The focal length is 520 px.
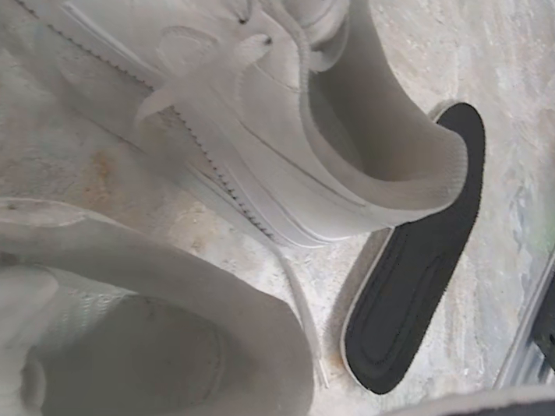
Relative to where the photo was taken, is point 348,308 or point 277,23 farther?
point 348,308

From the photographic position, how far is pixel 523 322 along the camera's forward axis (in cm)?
43.8

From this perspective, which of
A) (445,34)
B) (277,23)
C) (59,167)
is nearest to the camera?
(277,23)

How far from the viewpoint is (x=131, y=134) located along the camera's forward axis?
0.272 metres

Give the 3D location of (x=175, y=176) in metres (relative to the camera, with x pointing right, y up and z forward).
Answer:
(-0.052, 0.016, 0.283)

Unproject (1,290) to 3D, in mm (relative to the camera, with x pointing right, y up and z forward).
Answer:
(-71, -20, 143)

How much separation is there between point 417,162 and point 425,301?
0.146m

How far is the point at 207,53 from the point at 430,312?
245 mm

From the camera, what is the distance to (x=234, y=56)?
7.78 inches

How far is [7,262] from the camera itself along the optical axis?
151 mm

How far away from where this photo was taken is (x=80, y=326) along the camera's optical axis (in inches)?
9.48

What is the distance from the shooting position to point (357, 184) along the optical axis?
233 mm

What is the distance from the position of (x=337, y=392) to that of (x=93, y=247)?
0.209 meters

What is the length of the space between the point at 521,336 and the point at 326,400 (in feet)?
0.682

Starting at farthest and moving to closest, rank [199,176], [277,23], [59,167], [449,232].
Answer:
[449,232]
[199,176]
[59,167]
[277,23]

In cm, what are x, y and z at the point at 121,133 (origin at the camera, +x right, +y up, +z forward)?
(-7.7, 3.5, 26.9)

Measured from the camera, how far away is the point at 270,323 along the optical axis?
203 mm

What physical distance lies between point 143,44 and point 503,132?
342 mm

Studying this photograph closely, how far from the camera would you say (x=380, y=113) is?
0.857 ft

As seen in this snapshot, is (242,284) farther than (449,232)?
No

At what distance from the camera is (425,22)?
40.9cm

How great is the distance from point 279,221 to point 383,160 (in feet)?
0.207

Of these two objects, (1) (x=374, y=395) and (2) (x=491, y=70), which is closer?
(1) (x=374, y=395)
